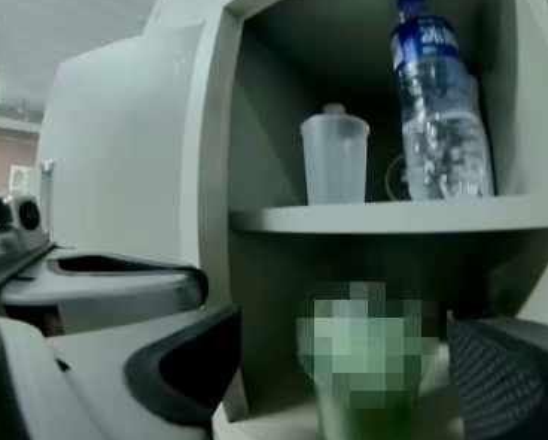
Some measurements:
nearest pick (point <487, 45>, point <152, 291>) ... point <152, 291>
nearest pick (point <186, 21>, point <373, 231>) ... point <373, 231>
nearest pick (point <332, 391>, point <139, 208>) ... point <332, 391>
estimated 3D distance, point <373, 209> to point <373, 231> (centimeters) ... 1.7
camera-to-point <373, 209> distance (centimeters) ... 15.1
